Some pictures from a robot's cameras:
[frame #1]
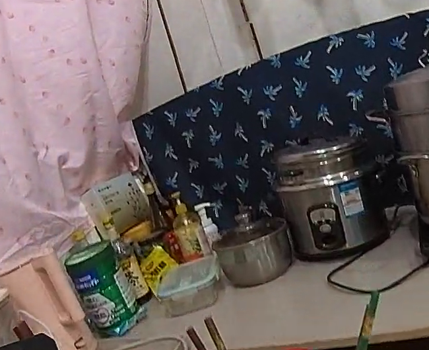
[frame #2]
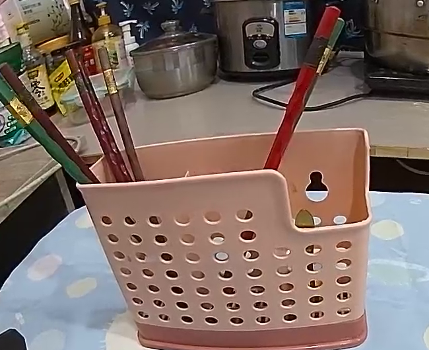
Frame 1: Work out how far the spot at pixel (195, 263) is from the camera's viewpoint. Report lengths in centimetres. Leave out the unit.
103
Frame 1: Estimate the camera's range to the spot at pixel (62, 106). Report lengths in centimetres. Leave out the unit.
114
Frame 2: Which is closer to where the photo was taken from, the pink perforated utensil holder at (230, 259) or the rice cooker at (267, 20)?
pink perforated utensil holder
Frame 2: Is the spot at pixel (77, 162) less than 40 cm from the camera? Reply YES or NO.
YES.
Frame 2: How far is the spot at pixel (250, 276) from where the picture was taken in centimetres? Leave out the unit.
26
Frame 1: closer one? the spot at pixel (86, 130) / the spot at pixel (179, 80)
spot at pixel (86, 130)
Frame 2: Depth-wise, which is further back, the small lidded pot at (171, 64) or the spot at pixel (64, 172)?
small lidded pot at (171, 64)
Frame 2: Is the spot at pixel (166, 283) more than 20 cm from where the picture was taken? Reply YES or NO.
YES.
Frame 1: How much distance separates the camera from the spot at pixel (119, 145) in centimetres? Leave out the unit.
132
